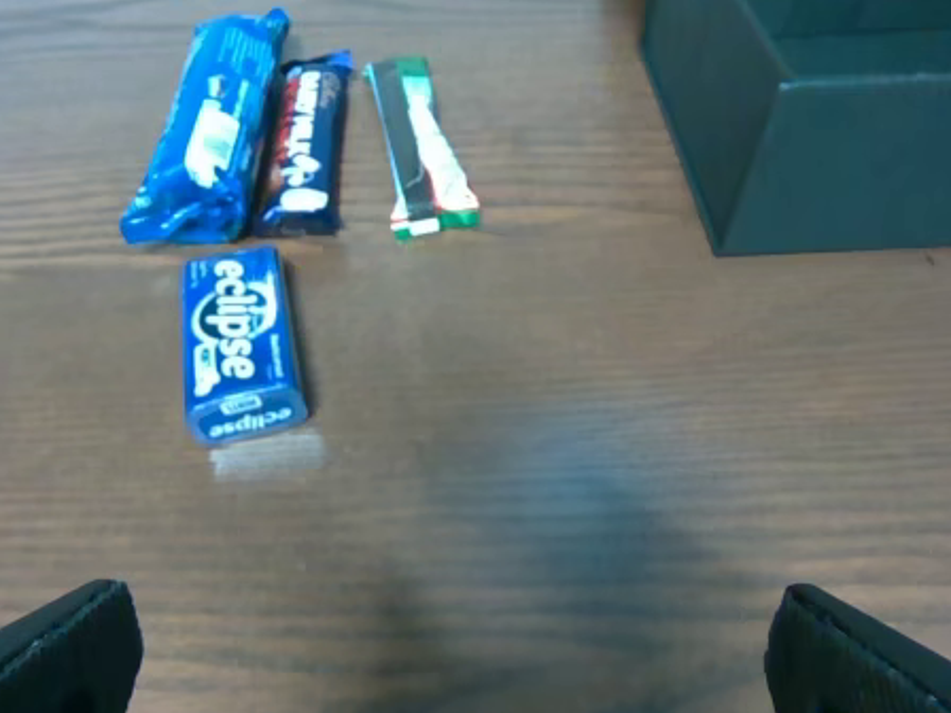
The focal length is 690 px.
- Would a ruler show the blue Eclipse pack near 240,368 as wider than 0.7 in?
- Yes.
- Camera distance of the blue Eclipse pack near 240,368, in inches?
- 9 in.
